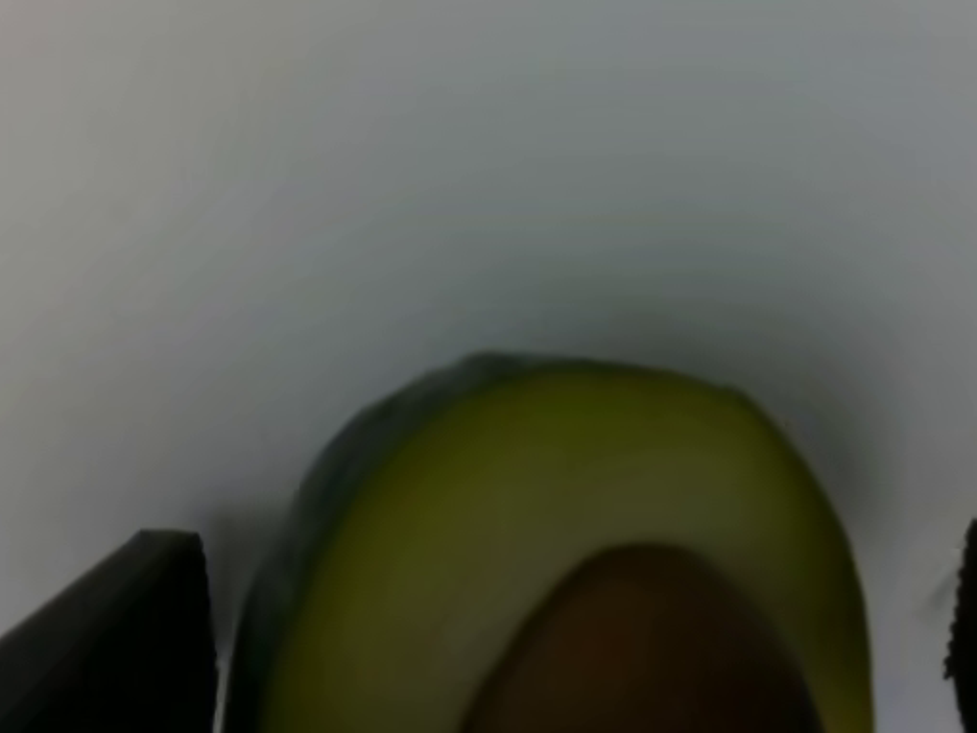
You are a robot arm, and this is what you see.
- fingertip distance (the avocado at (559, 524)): 26 millimeters
